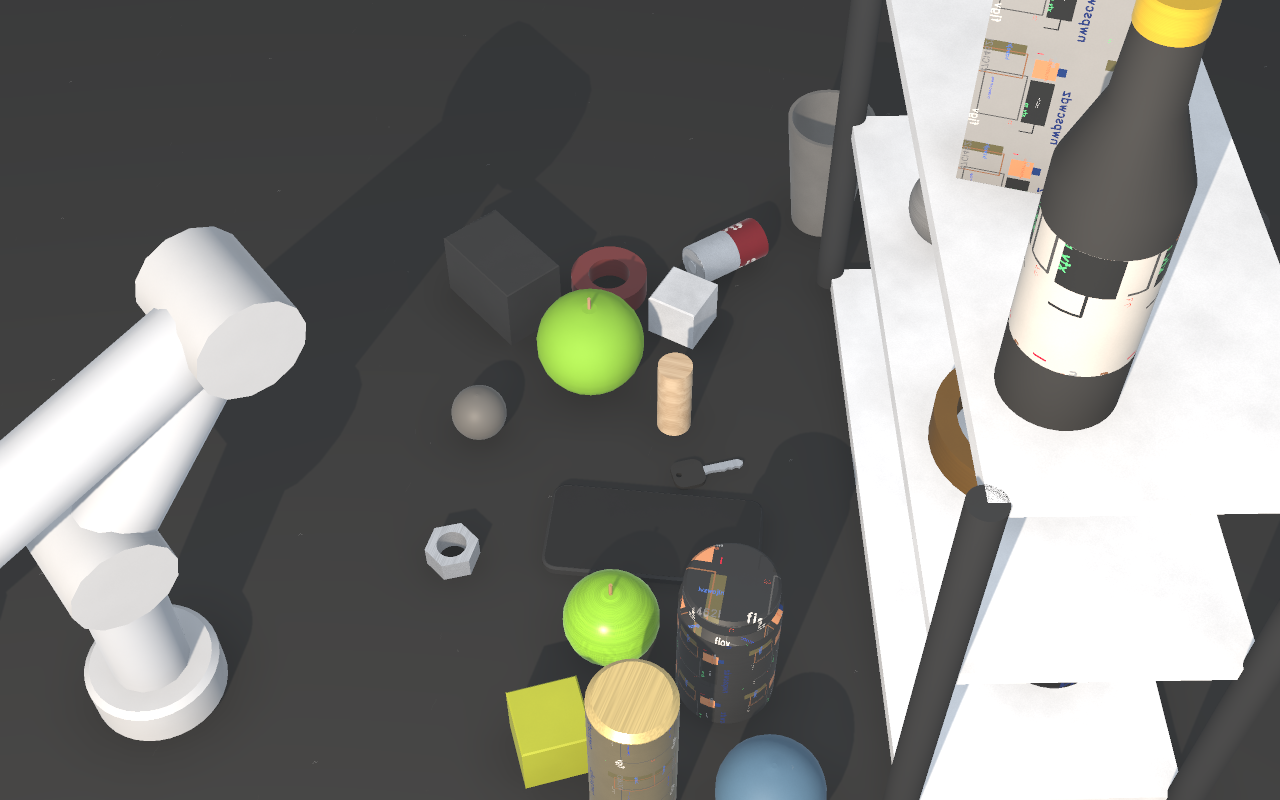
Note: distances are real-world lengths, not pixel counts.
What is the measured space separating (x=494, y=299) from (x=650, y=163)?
22.9cm

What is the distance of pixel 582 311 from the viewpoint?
1139 millimetres

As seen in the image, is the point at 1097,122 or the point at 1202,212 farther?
the point at 1202,212

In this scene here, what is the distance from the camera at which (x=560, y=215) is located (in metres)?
1.305

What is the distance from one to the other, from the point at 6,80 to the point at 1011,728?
3.361 ft

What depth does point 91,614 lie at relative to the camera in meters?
0.885

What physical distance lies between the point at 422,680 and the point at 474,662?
0.036 meters

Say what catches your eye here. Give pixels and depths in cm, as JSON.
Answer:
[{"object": "cylinder", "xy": [674, 394], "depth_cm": 112.3}, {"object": "can", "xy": [632, 732], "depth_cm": 86.2}]

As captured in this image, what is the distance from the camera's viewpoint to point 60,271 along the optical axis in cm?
126.4

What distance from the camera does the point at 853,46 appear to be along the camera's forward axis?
3.510 feet

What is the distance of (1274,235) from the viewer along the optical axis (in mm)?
1291

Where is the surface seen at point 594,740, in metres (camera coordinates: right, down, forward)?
(-0.025, 0.189, 0.880)

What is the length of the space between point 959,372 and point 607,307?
16.10 inches

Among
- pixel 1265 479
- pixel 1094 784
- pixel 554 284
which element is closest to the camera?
pixel 1265 479

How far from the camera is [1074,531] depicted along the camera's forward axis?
2.964ft

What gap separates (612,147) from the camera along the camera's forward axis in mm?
1357

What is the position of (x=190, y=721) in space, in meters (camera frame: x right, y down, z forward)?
(-0.283, 0.203, 1.000)

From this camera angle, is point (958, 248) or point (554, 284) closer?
point (958, 248)
